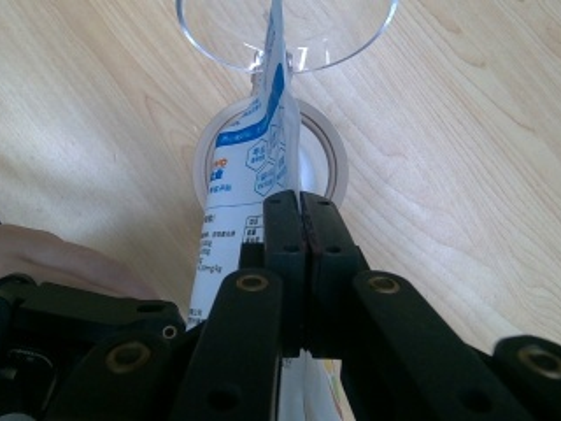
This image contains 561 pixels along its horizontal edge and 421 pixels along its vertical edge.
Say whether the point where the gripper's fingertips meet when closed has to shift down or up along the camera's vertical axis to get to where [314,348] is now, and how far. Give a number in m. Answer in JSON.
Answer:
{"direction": "down", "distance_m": 0.025}

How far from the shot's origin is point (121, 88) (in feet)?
0.900

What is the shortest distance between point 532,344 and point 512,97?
0.302 metres

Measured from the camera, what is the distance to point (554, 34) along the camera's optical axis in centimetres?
30.8

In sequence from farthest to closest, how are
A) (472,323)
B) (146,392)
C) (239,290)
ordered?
(472,323) > (239,290) > (146,392)

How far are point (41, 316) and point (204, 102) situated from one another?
200 mm

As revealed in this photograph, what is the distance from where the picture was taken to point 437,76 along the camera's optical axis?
11.75 inches

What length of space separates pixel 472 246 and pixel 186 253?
21.9 centimetres

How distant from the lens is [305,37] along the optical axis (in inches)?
11.34

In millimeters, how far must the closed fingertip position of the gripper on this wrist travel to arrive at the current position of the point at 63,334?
82

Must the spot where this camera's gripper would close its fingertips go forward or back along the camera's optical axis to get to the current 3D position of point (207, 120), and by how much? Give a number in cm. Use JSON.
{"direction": "forward", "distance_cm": 16.8}

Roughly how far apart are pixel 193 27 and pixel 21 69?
0.129 metres

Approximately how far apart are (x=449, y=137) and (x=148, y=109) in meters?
0.230

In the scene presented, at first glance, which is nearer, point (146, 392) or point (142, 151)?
point (146, 392)

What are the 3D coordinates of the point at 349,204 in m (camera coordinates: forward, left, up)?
(0.291, -0.052, 0.005)

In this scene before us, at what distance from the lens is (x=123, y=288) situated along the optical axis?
0.166 m

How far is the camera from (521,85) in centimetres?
30.5

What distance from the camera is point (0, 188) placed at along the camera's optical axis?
266 mm

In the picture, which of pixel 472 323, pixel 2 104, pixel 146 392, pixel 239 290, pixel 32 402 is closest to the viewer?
pixel 146 392

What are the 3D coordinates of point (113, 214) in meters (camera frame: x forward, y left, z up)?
(0.273, 0.123, -0.003)

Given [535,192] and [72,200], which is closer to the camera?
[72,200]

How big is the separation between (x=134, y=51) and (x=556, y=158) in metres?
0.336

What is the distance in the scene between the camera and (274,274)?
0.254 feet

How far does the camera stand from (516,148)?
0.305 metres

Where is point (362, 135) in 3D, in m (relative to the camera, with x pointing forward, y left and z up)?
(0.292, -0.061, 0.057)

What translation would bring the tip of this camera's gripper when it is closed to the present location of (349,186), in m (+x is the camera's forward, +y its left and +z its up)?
(0.178, -0.048, 0.024)

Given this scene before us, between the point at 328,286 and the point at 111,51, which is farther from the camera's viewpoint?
the point at 111,51
